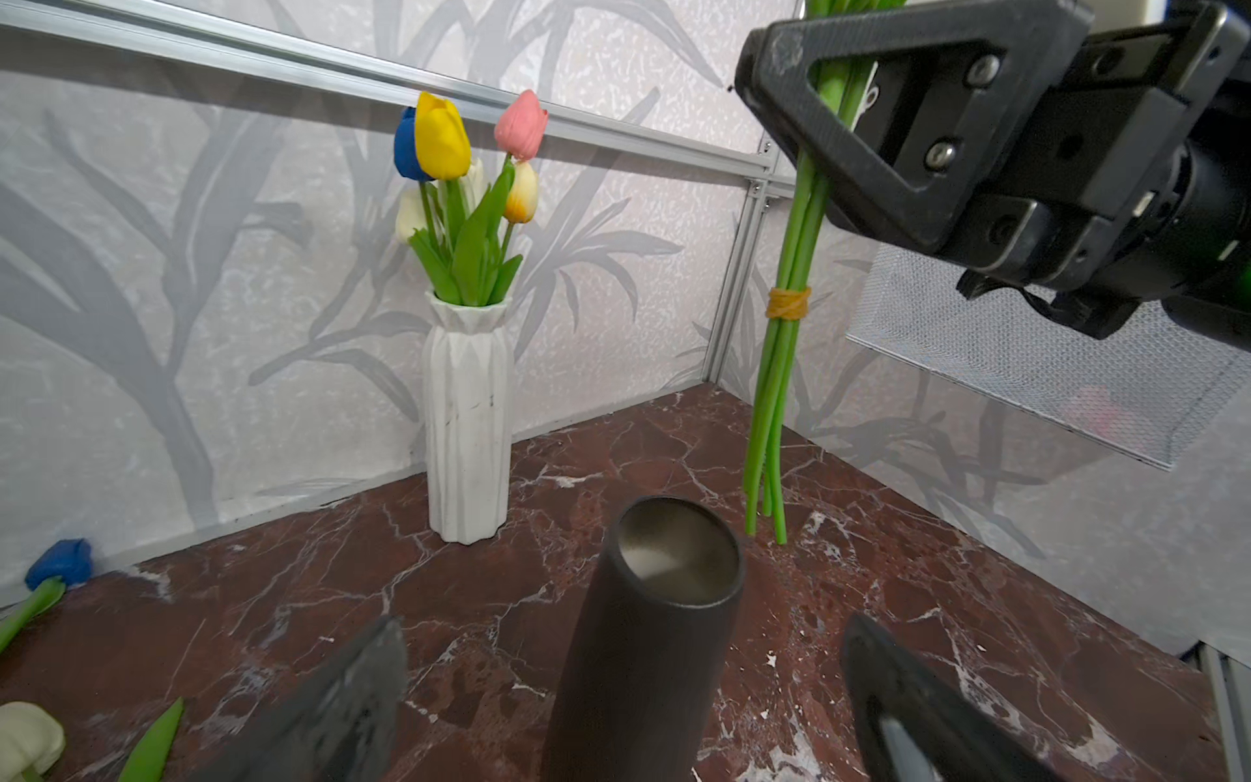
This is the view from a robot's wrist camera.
Question: If one person said the black vase at [645, 661] is left of the yellow tulip at [440, 137] and another said the yellow tulip at [440, 137] is left of the black vase at [645, 661], which claim would be right, the first claim or the second claim?
Answer: The second claim

Question: Which of the white ribbed vase at [466, 356] or the black vase at [645, 661] survives longer if the picture is cropped downward from its top?
Answer: The black vase

Question: Claim one: the white ribbed vase at [466, 356] is longer than the yellow tulip at [440, 137]. Claim two: the white ribbed vase at [466, 356] is shorter than the yellow tulip at [440, 137]. Which one can be accepted, claim two or claim one?
Answer: Claim one

Question: If the camera focused exactly on the black vase at [645, 661], would the white ribbed vase at [466, 356] be blurred because it lies behind the focus or in front of the focus?
Answer: Behind the focus

Question: If someone claimed the white ribbed vase at [466, 356] is larger than the yellow tulip at [440, 137], would they be in error?
Answer: No

Question: Moving straight at a fixed speed, which of the black vase at [645, 661] or the white ribbed vase at [466, 356] would take the camera more seconds to touch?
Answer: The white ribbed vase

